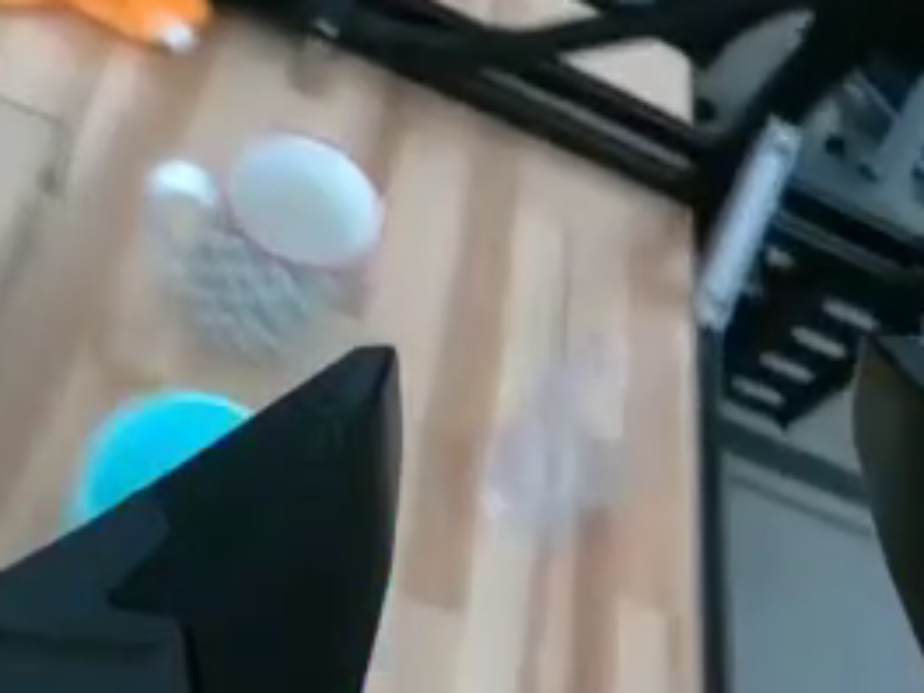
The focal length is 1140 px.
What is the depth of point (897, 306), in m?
0.932
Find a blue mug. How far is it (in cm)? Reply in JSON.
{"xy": [162, 428], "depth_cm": 47.1}
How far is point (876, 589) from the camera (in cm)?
188.8
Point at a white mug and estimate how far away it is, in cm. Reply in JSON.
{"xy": [271, 253], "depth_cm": 52.4}
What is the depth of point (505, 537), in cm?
61.1
